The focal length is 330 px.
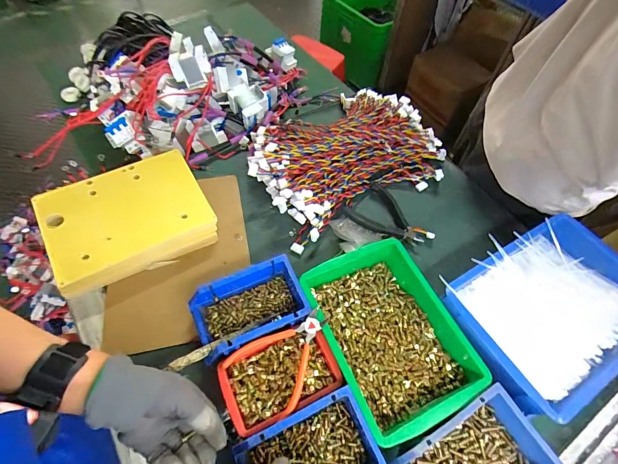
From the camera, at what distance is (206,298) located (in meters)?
0.494

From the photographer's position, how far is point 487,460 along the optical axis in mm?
408

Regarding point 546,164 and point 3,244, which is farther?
point 3,244

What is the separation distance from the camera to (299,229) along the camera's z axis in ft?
1.998

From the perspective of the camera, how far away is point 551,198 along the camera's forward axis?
0.574m

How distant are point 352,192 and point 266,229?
0.183 meters

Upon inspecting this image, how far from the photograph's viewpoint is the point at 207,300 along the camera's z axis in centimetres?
49.6

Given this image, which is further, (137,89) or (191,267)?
(137,89)

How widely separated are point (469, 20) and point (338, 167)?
1.481 metres

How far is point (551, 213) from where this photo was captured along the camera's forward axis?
23.17 inches

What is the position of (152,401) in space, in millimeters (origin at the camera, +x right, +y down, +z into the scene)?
(-159, 172, 333)

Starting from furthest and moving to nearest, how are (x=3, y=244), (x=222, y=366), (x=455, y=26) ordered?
(x=455, y=26) → (x=3, y=244) → (x=222, y=366)

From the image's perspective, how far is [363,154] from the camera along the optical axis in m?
0.655

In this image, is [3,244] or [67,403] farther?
[3,244]

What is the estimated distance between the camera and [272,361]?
1.493ft

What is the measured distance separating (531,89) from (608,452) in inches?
21.63

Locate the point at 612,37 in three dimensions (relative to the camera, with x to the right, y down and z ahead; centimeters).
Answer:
(35.5, -22.7, 38.4)

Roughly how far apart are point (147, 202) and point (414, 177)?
1.680 feet

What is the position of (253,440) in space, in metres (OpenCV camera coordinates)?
(-0.065, 0.242, 0.381)

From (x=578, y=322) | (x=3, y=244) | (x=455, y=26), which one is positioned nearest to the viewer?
(x=578, y=322)

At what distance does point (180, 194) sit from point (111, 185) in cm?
11.9

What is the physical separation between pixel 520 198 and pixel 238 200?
53.5 centimetres

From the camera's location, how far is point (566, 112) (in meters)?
0.475
